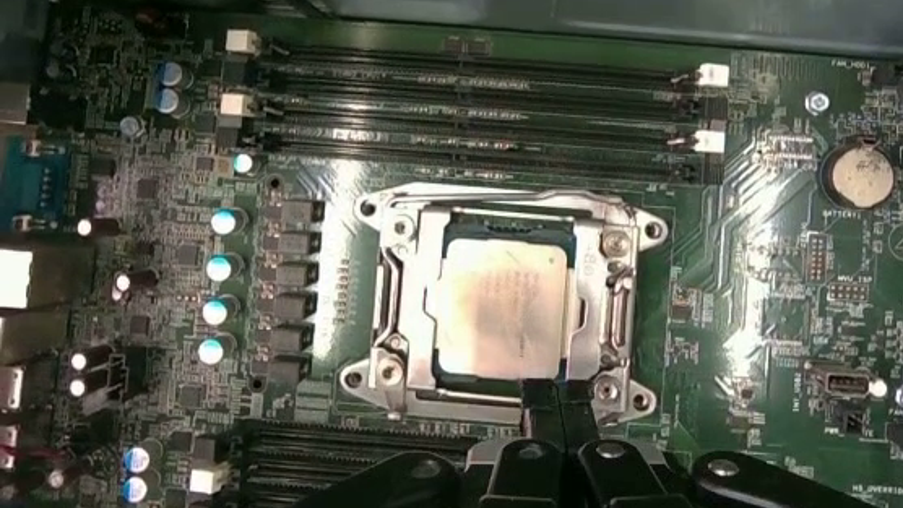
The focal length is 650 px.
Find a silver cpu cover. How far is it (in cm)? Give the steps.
Position in the image: (507, 307)
Endpoints: (376, 299), (632, 311)
Apparent size = sqrt((632 - 376)^2 + (311 - 299)^2) = 256 px
Actual size ≈ 8.2 cm
Distance = focal length * actual size / apparent size = 650 * 8.2 / 256 = 20.8 cm
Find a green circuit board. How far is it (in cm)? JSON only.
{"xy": [773, 276], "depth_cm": 21.2}
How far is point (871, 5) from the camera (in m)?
0.171
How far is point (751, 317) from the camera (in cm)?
21.1
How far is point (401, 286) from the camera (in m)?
0.207
